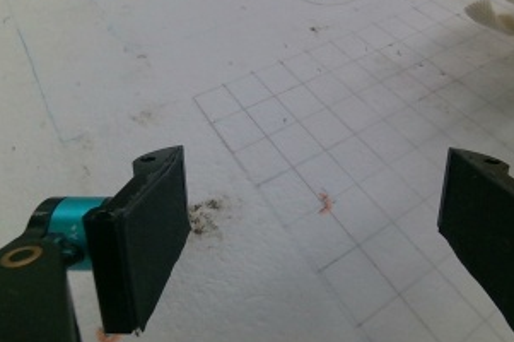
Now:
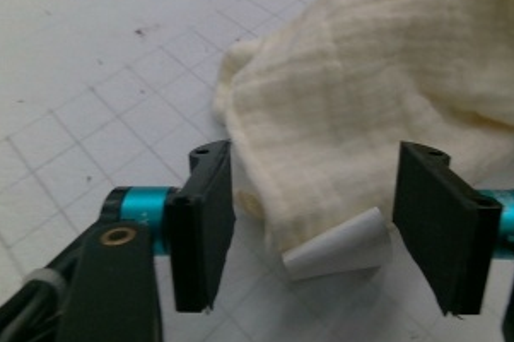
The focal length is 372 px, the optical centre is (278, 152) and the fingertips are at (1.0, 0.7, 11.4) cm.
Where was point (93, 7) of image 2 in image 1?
[276, 8]
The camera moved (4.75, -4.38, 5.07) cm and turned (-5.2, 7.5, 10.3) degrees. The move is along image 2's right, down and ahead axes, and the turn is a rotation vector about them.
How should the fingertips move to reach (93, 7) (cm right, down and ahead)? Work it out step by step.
Same point in image 1: (276, 8)
Lens distortion: small
Corrected for the turn = (276, 8) rotated by (5.2, -7.5, -10.3) degrees = (196, -27)
Disparity in x = 196 - 93 = 103 px
Pixels from centre = 196 - 278 = -82 px
Depth = (focal length * move right - pixels from centre * move ahead) / disparity = (372 * 4.75 - (-82) * 5.07) / 103 = (1767 - (-415.74)) / 103 = 2182.74 / 103 = 21.2 cm
Right of the camera = (x - centre x) * depth / focal length = (93 - 278) * 21.2 / 372 = -10.5 cm
Down from the camera = (y - centre y) * depth / focal length = (7 - 152) * 21.2 / 372 = -8.3 cm
From the fingertips = (right, down, depth) - fingertips = (-10.5, -8.3, 21.2) - (1.0, 0.7, 11.4) = (-11.5, -9.0, 9.8) cm
Would closing now pinch that exact spot? no
